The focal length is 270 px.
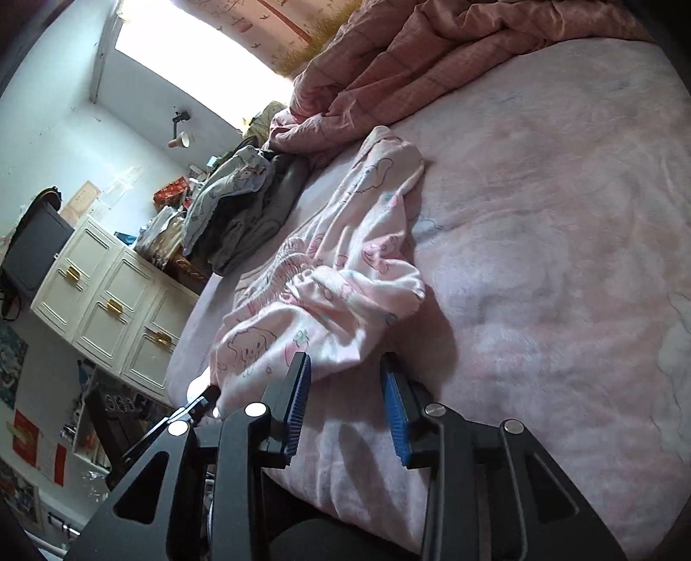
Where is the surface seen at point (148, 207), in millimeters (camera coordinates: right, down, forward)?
(-1468, -626, 1508)

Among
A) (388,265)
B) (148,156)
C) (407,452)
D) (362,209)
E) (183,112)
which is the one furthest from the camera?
(148,156)

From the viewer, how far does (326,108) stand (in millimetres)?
484

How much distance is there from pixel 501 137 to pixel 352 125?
12.62 inches

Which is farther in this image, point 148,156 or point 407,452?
point 148,156

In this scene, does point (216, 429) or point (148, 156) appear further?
point (148, 156)

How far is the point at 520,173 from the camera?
0.119 metres

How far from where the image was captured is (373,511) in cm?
8.6

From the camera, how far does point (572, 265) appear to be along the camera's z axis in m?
0.074

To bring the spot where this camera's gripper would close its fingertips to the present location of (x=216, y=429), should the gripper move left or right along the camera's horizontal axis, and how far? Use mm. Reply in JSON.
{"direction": "left", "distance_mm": 42}

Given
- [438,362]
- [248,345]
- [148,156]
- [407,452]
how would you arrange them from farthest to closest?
[148,156] > [248,345] > [438,362] > [407,452]

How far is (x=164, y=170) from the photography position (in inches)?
64.02

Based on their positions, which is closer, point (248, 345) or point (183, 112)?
point (248, 345)

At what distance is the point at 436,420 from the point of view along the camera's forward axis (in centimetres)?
7.2

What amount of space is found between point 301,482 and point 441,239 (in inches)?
6.31

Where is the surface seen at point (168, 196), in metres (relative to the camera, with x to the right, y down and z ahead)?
(-1.241, -0.667, 1.475)

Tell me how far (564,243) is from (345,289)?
0.104 metres

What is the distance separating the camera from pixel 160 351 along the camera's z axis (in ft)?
3.741

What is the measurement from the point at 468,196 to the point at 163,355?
4.940 ft

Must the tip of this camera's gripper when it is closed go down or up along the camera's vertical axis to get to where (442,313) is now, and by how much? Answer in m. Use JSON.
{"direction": "up", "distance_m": 0.027}

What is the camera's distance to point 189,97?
47.28 inches

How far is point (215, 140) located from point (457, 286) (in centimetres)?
202.2

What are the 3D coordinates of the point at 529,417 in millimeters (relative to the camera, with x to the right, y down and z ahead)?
(59, 41, 63)

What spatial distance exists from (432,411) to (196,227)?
1.957 ft

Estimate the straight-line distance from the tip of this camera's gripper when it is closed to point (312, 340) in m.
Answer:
0.022

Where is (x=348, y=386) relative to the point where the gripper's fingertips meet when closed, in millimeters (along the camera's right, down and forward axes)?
(1, 12, 1)

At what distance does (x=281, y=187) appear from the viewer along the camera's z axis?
0.516 meters
